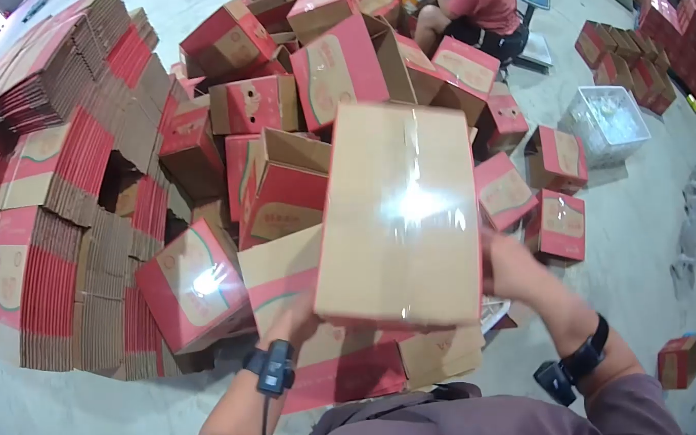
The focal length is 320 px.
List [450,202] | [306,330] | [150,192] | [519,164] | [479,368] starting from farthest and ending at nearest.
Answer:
1. [519,164]
2. [150,192]
3. [479,368]
4. [306,330]
5. [450,202]

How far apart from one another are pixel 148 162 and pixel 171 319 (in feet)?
1.695

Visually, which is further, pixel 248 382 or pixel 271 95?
pixel 271 95

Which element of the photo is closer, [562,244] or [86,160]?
[86,160]

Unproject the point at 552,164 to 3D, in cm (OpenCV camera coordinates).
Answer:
(99.1, -22.5, 126.3)

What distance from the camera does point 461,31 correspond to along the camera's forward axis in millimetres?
1373

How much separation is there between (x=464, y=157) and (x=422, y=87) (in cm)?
78.2

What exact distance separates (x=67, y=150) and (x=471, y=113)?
1.383 metres

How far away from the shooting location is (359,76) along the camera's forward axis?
2.502 ft

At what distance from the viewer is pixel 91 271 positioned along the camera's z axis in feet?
1.908

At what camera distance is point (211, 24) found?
92.5cm

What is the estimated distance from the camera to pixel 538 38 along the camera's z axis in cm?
178.3

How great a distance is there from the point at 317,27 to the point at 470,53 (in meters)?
0.679

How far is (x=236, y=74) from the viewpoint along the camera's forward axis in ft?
3.615

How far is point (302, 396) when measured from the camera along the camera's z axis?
1.778 feet

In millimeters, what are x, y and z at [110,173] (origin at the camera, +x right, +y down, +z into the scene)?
(-660, -114, 689)

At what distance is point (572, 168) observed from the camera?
125.5 centimetres

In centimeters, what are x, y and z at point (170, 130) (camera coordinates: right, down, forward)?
(-63.3, -30.8, 97.0)

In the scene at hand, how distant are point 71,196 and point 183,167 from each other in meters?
0.506

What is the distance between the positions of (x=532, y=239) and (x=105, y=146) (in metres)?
1.603

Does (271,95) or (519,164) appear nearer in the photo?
(271,95)

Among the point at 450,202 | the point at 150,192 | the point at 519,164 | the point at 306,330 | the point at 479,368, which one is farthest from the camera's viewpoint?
the point at 519,164

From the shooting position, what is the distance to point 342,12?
108.6cm
